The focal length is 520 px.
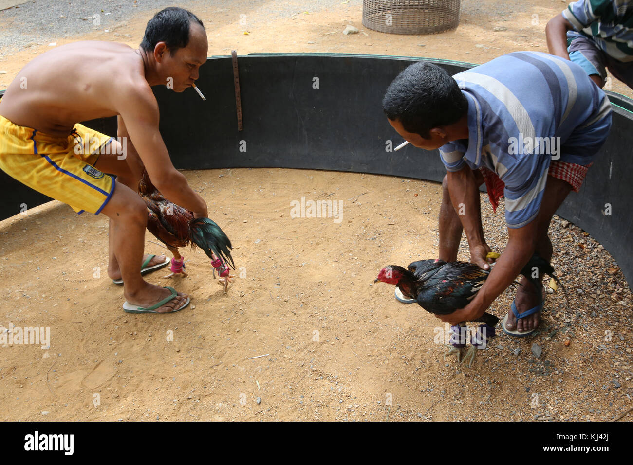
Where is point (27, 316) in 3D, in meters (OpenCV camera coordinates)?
(-2.14, 0.62, 3.82)

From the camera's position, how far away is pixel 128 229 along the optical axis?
11.4ft

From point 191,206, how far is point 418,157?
2808mm

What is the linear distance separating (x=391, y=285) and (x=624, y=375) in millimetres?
1636

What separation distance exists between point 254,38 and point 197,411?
7908mm

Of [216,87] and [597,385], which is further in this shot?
[216,87]

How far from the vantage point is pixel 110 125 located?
521cm

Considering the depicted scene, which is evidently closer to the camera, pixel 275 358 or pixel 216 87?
pixel 275 358

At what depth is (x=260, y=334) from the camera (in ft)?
11.9

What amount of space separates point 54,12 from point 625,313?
1166 centimetres

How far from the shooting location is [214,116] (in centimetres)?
562

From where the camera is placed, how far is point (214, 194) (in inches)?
209

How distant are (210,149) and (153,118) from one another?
279cm

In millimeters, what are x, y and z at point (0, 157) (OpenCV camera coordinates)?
(-2001, -476, 3271)

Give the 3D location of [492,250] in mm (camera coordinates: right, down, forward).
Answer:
(1399, 142, 4121)

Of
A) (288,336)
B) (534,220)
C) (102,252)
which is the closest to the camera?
(534,220)

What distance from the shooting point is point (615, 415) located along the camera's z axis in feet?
9.43

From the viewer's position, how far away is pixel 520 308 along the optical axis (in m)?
3.38

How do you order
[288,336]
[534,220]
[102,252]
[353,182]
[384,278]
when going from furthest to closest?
1. [353,182]
2. [102,252]
3. [288,336]
4. [384,278]
5. [534,220]

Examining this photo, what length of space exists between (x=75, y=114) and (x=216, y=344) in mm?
1744

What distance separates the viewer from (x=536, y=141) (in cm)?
232

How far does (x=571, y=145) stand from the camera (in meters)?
2.78

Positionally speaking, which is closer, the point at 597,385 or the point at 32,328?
the point at 597,385
